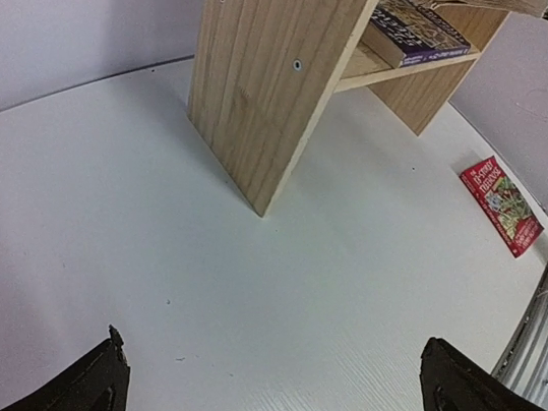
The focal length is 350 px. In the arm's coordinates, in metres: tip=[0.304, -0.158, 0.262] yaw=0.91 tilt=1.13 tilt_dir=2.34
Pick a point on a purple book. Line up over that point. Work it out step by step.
Purple book: at (414, 30)
Where the gripper would land: (200, 399)
Error right in the picture ≈ 0.169 m
Error up in the picture ≈ 0.345 m
Picture right, in the arm's axes = (cos(yaw), sin(yaw)) = (cos(0.91), sin(0.91)) = (0.614, 0.790)
Picture up, in the arm's axes = (-sin(yaw), cos(yaw)) = (-0.790, 0.614)
Move = error right × picture right + error up × picture up = 0.169 × (0.614, 0.790) + 0.345 × (-0.790, 0.614) = (-0.169, 0.345) m
Target = tip + move = (0.304, -0.158) + (-0.169, 0.345) = (0.135, 0.187) m
Distance to move = √((-0.169)² + 0.345²) = 0.384 m
Already lined up (within 0.02 m)? 0.384 ≥ 0.02, so no
